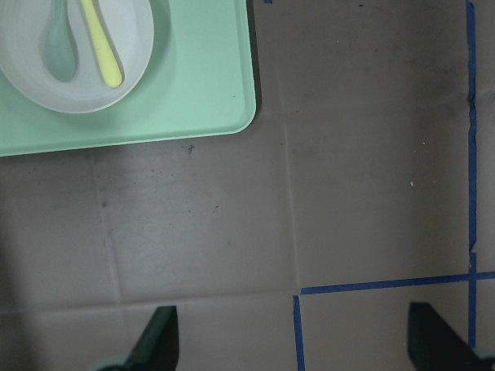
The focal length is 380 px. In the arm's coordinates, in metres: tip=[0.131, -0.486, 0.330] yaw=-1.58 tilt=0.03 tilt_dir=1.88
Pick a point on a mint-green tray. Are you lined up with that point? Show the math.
Mint-green tray: pixel (194, 91)
Going straight down, the gripper lands at: (281, 193)
Error right in the picture ≈ -0.105 m
Error up in the picture ≈ 0.131 m
Picture right, in the arm's axes = (cos(yaw), sin(yaw)) = (cos(-1.58), sin(-1.58)) = (-0.009, -1.000)
Picture up, in the arm's axes = (-sin(yaw), cos(yaw)) = (1.000, -0.009)
Move = error right × picture right + error up × picture up = -0.105 × (-0.009, -1.000) + 0.131 × (1.000, -0.009) = (0.132, 0.104) m
Target = tip + move = (0.131, -0.486) + (0.132, 0.104) = (0.263, -0.382) m
Length of the move = √(0.132² + 0.104²) = 0.168 m
Lined up (within 0.02 m)? 0.168 ≥ 0.02, so no
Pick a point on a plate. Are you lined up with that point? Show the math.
Plate: pixel (122, 1)
Going straight down, the gripper lands at: (281, 193)
Error right in the picture ≈ -0.184 m
Error up in the picture ≈ 0.237 m
Picture right, in the arm's axes = (cos(yaw), sin(yaw)) = (cos(-1.58), sin(-1.58)) = (-0.009, -1.000)
Picture up, in the arm's axes = (-sin(yaw), cos(yaw)) = (1.000, -0.009)
Move = error right × picture right + error up × picture up = -0.184 × (-0.009, -1.000) + 0.237 × (1.000, -0.009) = (0.239, 0.182) m
Target = tip + move = (0.131, -0.486) + (0.239, 0.182) = (0.370, -0.304) m
Length of the move = √(0.239² + 0.182²) = 0.300 m
Lined up (within 0.02 m)? 0.300 ≥ 0.02, so no
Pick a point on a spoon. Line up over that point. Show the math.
Spoon: pixel (102, 46)
Going straight down, the gripper lands at: (281, 193)
Error right in the picture ≈ -0.210 m
Error up in the picture ≈ 0.185 m
Picture right, in the arm's axes = (cos(yaw), sin(yaw)) = (cos(-1.58), sin(-1.58)) = (-0.009, -1.000)
Picture up, in the arm's axes = (-sin(yaw), cos(yaw)) = (1.000, -0.009)
Move = error right × picture right + error up × picture up = -0.210 × (-0.009, -1.000) + 0.185 × (1.000, -0.009) = (0.187, 0.208) m
Target = tip + move = (0.131, -0.486) + (0.187, 0.208) = (0.318, -0.278) m
Length of the move = √(0.187² + 0.208²) = 0.280 m
Lined up before moving (within 0.02 m)? 0.280 ≥ 0.02, so no
